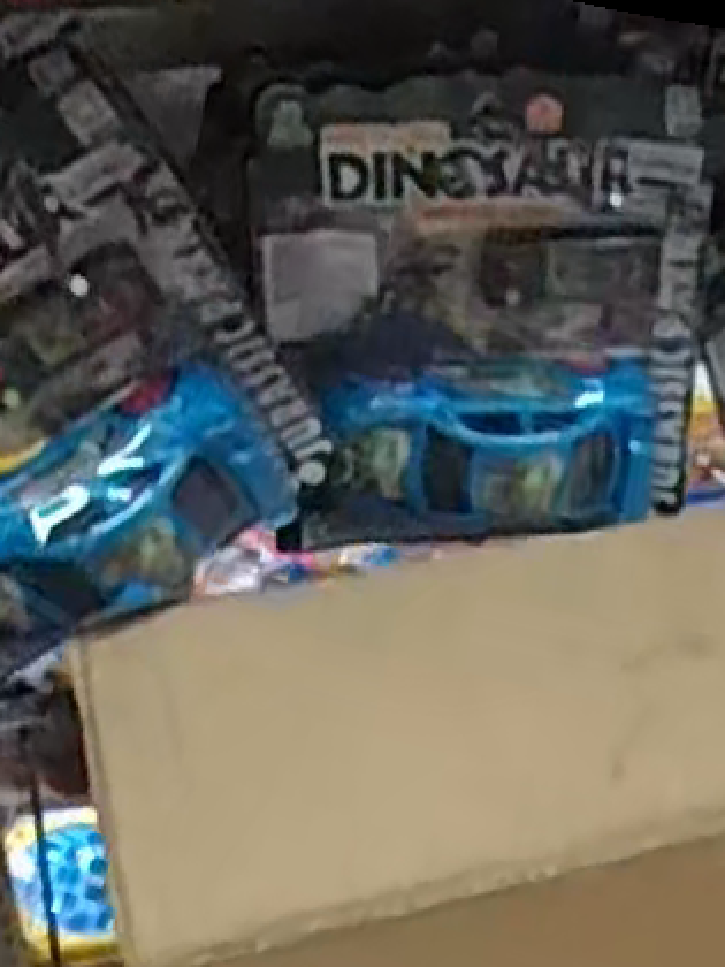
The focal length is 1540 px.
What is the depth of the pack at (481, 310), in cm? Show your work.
Endpoints: (475, 72), (475, 539)
Actual size ≈ 20.6 cm
Apparent size = 539 - 72 = 467 px
Distance from the camera = focal length × actual size / apparent size = 1540 × 20.6 / 467 = 67.9 cm
